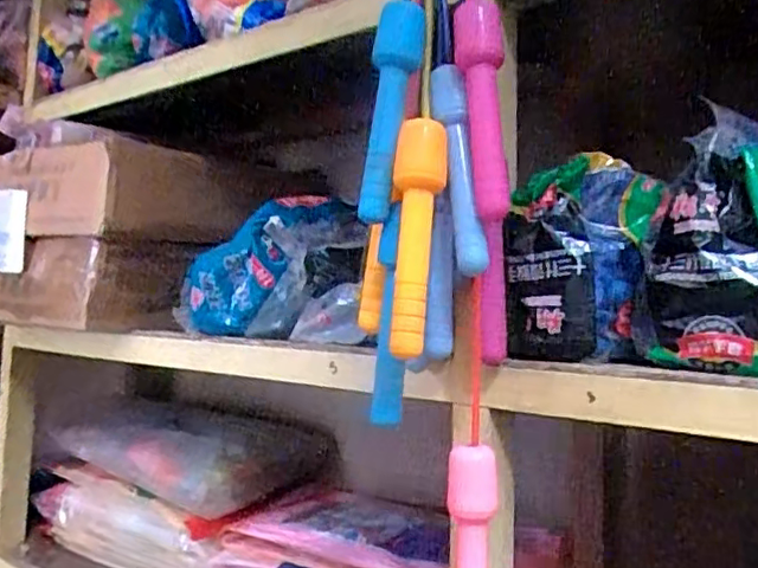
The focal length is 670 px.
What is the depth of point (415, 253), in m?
0.393
